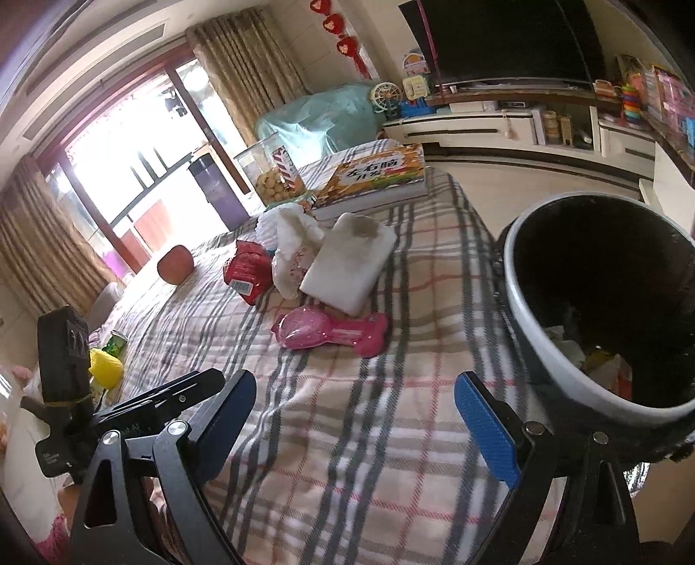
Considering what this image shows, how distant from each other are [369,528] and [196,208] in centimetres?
377.2

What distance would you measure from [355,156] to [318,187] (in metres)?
0.139

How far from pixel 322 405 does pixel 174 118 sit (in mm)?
3800

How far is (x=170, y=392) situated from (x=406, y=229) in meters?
0.248

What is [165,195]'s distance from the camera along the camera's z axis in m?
2.642

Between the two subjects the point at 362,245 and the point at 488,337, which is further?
the point at 362,245

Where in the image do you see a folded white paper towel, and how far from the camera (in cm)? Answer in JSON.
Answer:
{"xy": [348, 265], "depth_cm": 20.5}

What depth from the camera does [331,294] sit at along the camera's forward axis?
20.4cm

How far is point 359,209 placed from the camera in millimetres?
332

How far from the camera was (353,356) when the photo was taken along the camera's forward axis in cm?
19.2

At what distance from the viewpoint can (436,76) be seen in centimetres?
122.9

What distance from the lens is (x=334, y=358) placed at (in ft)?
0.650

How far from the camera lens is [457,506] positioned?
0.304ft

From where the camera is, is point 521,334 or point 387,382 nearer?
point 521,334

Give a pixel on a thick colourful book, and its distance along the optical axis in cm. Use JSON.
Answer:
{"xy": [374, 181], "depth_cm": 34.2}

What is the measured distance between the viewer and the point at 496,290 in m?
0.155

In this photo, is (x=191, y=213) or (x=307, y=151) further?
(x=191, y=213)

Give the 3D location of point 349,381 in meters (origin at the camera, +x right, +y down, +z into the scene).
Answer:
(-0.001, 0.055, 0.174)

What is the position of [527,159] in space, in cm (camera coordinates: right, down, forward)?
(102.1, -81.2, 114.7)
